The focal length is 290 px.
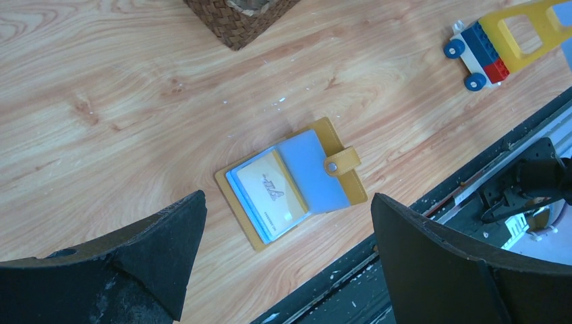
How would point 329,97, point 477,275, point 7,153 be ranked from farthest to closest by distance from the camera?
1. point 329,97
2. point 7,153
3. point 477,275

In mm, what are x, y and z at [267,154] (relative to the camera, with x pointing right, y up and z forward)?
(-28, 12, 338)

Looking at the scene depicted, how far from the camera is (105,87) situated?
297mm

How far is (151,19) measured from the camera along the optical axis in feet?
1.035

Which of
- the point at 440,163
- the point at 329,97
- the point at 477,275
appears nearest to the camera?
the point at 477,275

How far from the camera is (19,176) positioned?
10.55 inches

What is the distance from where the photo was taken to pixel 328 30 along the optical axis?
389 mm

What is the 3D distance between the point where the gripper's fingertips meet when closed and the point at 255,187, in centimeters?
18.4

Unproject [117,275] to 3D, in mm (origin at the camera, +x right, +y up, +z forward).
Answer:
(-44, -28, 72)

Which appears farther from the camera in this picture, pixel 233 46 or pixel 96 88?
pixel 233 46

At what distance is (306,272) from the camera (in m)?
0.356

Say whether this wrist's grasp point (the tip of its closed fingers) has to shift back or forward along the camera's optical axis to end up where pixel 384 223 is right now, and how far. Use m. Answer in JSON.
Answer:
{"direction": "back", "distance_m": 0.019}

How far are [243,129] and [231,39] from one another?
3.94 inches

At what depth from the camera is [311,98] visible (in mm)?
374

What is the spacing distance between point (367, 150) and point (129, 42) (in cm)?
31.0

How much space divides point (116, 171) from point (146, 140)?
0.139ft

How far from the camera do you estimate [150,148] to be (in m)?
0.307

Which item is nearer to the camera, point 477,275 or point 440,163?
point 477,275

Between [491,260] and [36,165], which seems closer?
[491,260]

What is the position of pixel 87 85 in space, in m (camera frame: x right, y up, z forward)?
(-0.206, 0.080, 0.291)

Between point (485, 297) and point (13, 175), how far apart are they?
0.362 metres

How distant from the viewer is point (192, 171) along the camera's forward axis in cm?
32.0

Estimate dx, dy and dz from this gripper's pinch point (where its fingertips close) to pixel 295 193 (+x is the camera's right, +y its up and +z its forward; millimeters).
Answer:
(6, -16, 197)

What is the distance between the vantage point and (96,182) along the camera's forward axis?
0.289m

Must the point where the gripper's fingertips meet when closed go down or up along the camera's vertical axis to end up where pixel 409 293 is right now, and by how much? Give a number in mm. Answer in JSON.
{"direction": "down", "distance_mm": 28}

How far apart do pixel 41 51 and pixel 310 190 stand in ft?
1.000

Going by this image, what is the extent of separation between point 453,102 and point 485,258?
456mm
